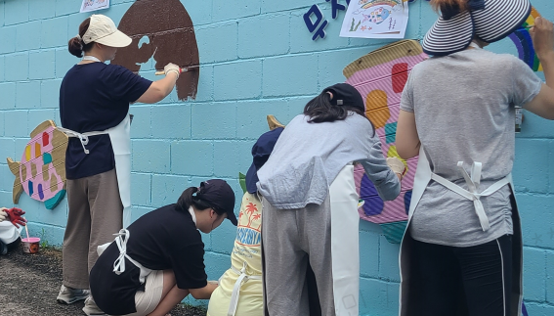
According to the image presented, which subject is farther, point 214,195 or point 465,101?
point 214,195

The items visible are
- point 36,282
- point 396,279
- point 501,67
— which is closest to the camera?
point 501,67

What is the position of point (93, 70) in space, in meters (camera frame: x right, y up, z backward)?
(-1.12, 0.53, -4.34)

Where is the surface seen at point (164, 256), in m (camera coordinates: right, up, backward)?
(-0.63, -0.55, -4.02)

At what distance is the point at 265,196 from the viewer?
2992 millimetres

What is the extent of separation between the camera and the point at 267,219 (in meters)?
3.13

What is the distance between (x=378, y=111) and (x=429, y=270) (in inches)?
48.5

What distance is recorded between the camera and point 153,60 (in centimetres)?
512

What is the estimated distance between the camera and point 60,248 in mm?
6174

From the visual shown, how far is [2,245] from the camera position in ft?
20.5

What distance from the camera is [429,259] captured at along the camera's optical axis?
9.22 feet

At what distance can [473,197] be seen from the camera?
8.79 ft

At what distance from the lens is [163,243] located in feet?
13.1

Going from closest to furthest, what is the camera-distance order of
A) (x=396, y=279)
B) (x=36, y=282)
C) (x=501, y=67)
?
(x=501, y=67)
(x=396, y=279)
(x=36, y=282)

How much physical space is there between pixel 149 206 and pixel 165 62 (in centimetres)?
107

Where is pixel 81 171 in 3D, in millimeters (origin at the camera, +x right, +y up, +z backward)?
(-1230, -87, -4492)

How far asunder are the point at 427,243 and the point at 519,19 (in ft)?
2.96

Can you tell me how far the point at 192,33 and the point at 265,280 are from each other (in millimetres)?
2200

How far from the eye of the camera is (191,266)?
4022 mm

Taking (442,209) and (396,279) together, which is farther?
(396,279)

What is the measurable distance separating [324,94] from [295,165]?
0.39 metres

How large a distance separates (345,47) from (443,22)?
1.19 meters

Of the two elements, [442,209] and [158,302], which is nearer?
[442,209]
